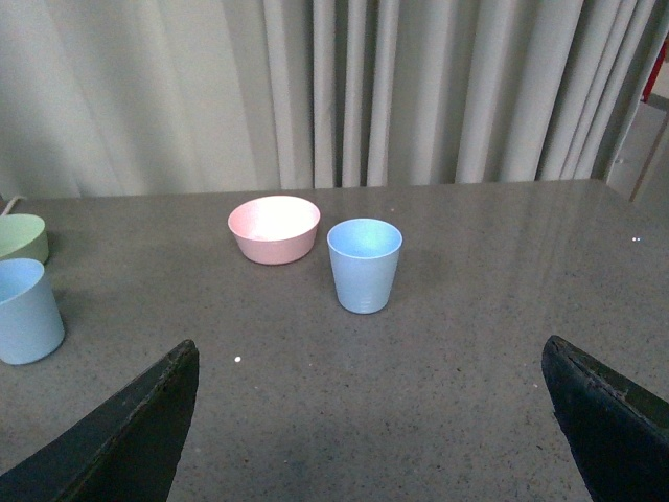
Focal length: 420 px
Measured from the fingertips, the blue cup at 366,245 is 368 millimetres away.
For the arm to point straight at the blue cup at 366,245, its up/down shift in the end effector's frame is 153 millimetres down.
